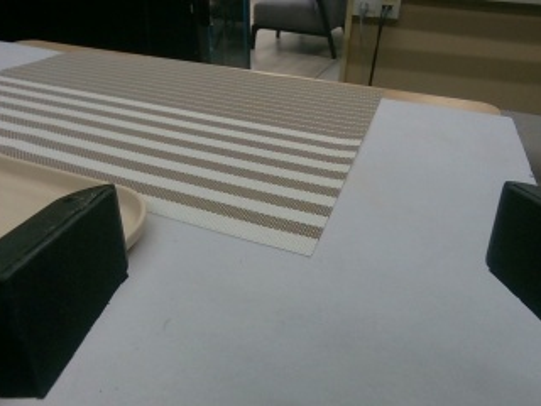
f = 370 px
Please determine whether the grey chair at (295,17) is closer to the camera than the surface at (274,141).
No

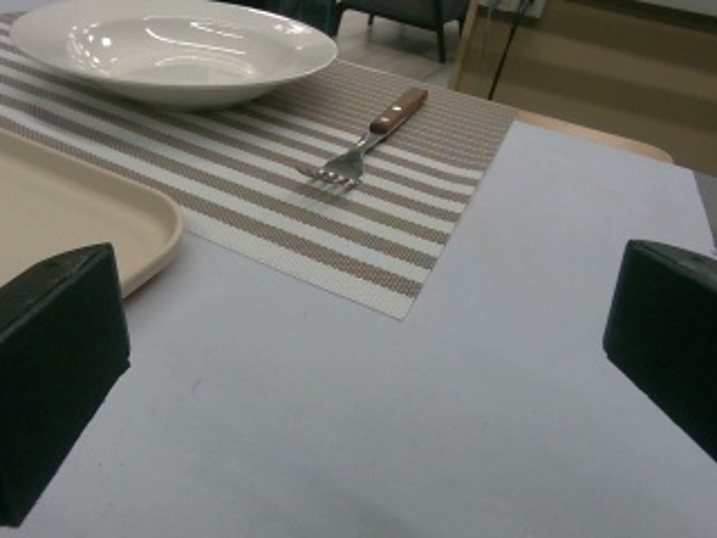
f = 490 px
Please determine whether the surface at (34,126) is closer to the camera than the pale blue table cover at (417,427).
No

